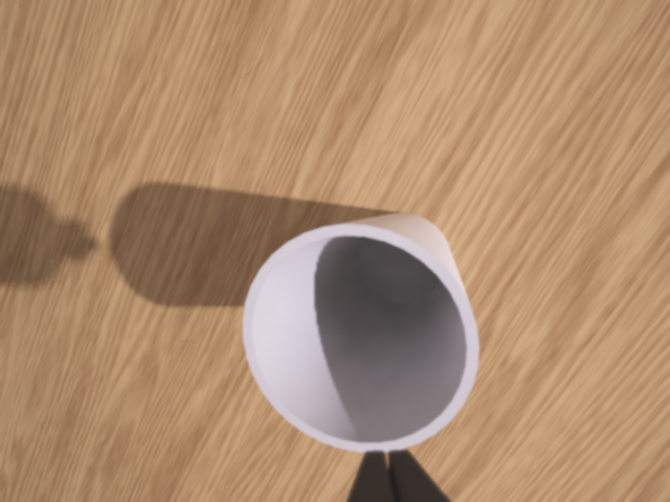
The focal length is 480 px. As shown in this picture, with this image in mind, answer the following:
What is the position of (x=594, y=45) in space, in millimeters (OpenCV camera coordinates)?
(103, -82, 190)

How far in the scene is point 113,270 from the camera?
0.27 metres

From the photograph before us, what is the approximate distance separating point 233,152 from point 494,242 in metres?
0.13

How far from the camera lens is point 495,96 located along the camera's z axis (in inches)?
7.99

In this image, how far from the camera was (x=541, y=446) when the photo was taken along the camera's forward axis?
0.23 m

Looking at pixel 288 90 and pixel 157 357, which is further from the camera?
pixel 157 357

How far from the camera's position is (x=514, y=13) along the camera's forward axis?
0.20m

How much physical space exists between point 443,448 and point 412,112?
0.17m

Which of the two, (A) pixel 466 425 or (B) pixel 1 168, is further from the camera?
(B) pixel 1 168

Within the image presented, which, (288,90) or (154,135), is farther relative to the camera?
(154,135)

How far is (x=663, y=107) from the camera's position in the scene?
0.617ft

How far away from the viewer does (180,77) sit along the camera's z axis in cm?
23.9

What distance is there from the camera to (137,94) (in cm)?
24.7

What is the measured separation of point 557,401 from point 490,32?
0.548 feet

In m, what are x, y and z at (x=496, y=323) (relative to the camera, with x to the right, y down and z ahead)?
(0.075, 0.034, 0.222)

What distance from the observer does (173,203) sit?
254 millimetres
